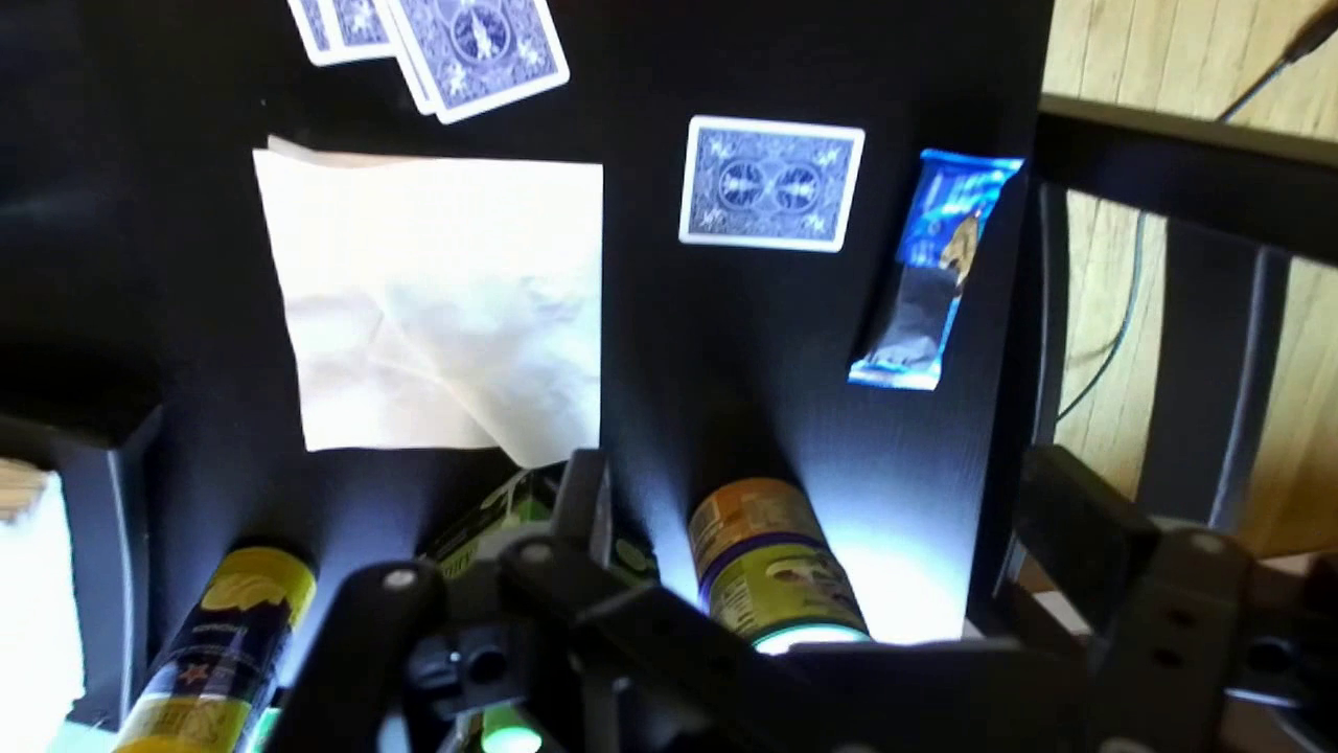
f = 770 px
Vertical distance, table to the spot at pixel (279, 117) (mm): 0
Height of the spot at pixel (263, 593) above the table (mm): 41
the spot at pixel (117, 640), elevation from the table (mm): 34
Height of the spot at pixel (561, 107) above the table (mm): 0
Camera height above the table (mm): 384
